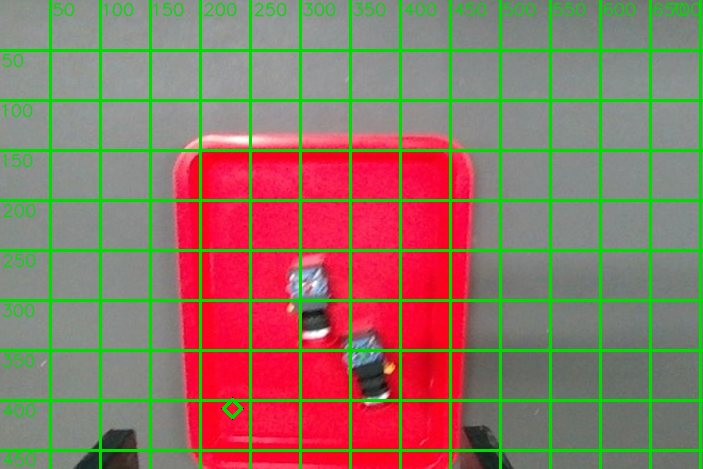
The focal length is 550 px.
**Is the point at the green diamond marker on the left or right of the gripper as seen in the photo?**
Left

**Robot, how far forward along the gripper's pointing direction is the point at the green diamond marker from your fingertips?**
38.9 cm

